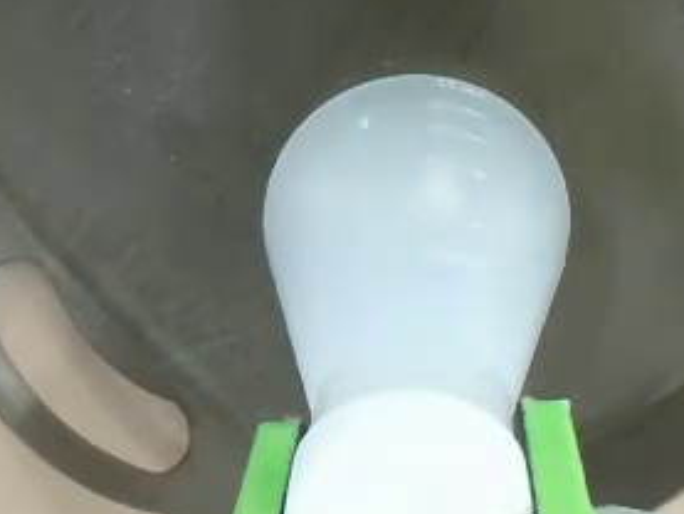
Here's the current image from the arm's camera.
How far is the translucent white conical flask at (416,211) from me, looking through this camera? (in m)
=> 0.187 metres.
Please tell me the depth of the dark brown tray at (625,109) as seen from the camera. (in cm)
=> 24.1 centimetres.
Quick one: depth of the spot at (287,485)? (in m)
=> 0.132 metres.
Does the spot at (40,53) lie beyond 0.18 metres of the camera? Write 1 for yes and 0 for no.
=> 1
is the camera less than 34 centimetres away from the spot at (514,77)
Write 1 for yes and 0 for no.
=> 1
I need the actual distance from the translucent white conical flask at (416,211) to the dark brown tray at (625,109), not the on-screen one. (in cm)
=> 9.0 centimetres.
